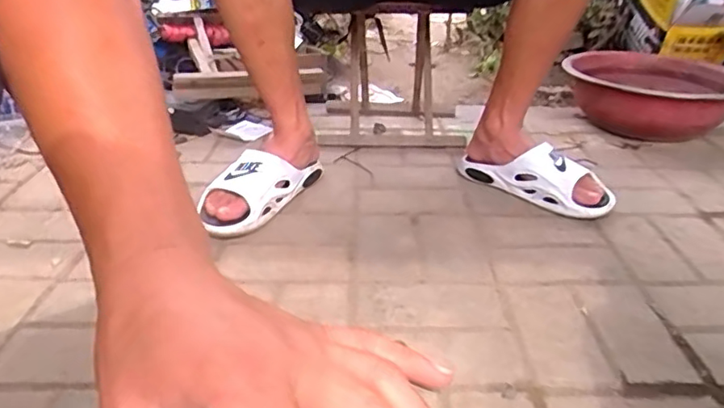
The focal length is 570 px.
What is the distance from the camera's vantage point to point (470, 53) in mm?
1792

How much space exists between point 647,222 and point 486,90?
77.2 centimetres

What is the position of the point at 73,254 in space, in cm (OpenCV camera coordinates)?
(-41.9, 7.3, 83.9)

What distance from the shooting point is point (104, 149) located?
0.818ft

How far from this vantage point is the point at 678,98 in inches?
38.90

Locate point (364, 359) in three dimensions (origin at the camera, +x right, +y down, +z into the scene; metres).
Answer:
(0.001, 0.061, 0.221)

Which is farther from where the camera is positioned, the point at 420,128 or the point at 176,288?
the point at 420,128

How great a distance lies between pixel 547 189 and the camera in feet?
2.987

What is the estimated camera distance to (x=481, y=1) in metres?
0.974

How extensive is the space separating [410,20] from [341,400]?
88.02 inches

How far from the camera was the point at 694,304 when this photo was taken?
0.703 m

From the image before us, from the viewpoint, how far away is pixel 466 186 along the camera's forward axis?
103.6cm

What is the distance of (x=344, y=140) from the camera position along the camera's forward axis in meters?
1.202

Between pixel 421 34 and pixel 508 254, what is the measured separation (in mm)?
559

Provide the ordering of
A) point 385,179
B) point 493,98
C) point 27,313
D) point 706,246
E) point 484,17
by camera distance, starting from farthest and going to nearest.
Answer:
point 484,17, point 385,179, point 493,98, point 706,246, point 27,313

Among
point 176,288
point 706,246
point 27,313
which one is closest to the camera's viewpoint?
point 176,288

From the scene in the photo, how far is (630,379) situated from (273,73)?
0.656 metres

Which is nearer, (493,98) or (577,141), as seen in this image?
(493,98)

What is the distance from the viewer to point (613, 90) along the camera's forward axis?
1.051m

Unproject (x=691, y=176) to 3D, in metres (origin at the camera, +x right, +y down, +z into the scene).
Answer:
(0.583, -0.049, 0.988)

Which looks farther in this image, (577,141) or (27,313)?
(577,141)

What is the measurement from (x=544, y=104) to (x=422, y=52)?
397 millimetres

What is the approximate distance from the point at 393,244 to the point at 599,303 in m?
0.294
